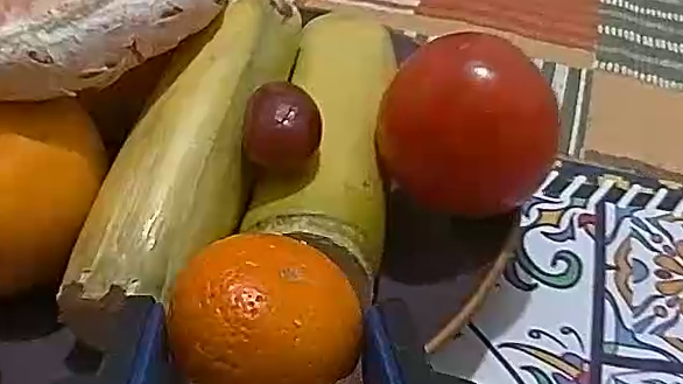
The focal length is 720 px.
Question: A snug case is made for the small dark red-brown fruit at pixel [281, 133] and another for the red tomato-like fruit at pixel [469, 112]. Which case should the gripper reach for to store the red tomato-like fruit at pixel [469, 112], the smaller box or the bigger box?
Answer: the bigger box

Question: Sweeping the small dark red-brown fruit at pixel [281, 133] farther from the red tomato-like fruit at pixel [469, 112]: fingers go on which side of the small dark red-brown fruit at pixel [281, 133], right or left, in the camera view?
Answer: right

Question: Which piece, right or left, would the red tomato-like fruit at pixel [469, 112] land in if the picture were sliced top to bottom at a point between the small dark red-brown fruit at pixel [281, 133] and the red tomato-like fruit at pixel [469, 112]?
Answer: right

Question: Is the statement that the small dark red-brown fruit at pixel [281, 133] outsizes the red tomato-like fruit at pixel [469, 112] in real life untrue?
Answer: yes

